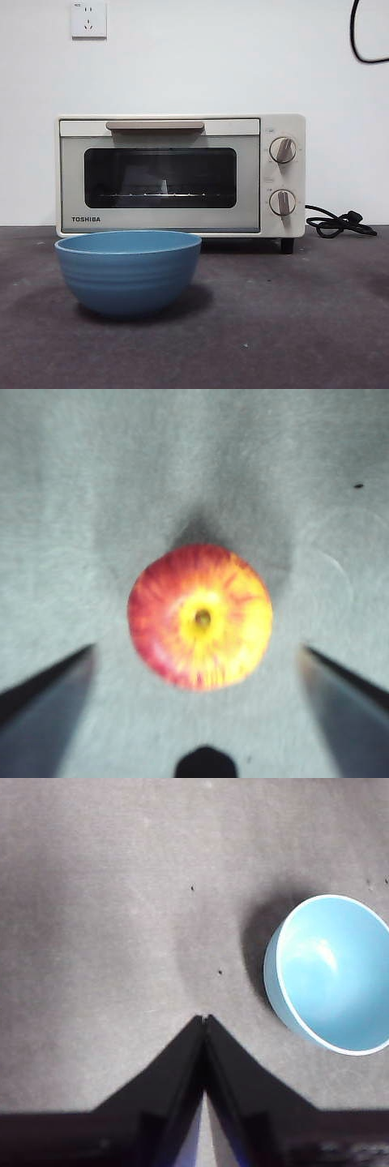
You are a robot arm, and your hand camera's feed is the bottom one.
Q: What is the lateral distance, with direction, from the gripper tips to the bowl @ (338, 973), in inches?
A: Roughly 4.6 inches right for the bowl @ (338, 973).
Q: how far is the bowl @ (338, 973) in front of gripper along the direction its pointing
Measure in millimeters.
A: 230 millimeters along the approach axis.
